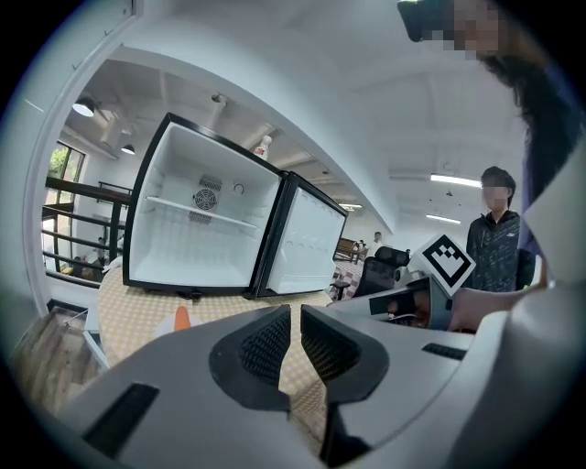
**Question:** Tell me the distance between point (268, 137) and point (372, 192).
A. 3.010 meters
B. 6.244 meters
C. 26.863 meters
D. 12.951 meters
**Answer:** A

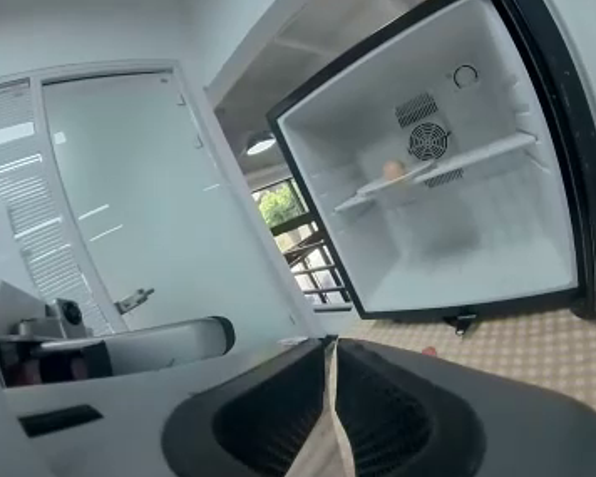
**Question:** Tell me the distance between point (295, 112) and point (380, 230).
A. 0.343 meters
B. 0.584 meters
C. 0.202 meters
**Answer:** A

